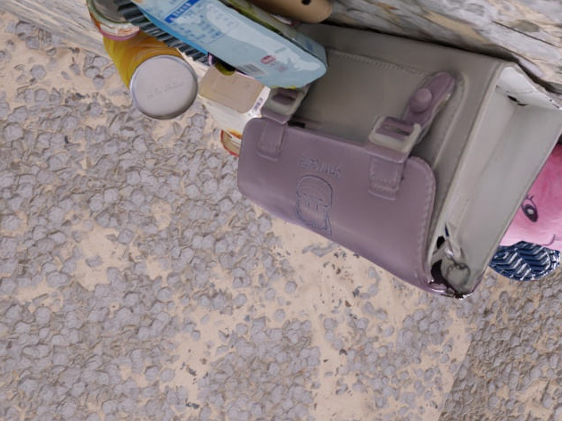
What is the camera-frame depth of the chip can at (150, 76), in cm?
89.5
